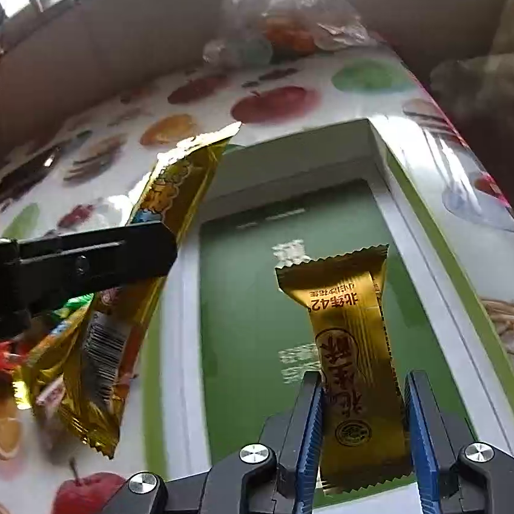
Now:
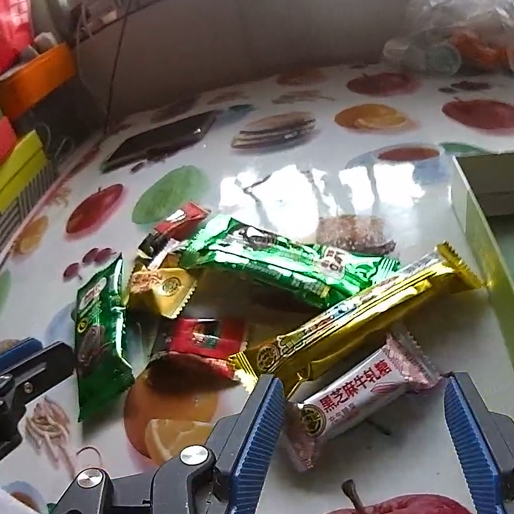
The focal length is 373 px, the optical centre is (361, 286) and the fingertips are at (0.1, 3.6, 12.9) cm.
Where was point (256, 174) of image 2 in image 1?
[72, 205]
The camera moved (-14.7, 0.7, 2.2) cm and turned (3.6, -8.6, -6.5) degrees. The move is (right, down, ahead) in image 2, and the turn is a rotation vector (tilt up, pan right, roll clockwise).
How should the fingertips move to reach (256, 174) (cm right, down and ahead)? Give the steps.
In image 1: (72, 205)
Lens distortion: too large to triangulate
Depth by eye: about 31.4 cm
Right of the camera: about -9.4 cm
Down from the camera: about -10.0 cm
Offset = (right, down, depth) - fingertips = (-9.4, -10.0, 31.4) - (0.1, 3.6, 12.9) = (-9.5, -13.6, 18.5) cm
Would closing now pinch that exact spot? no
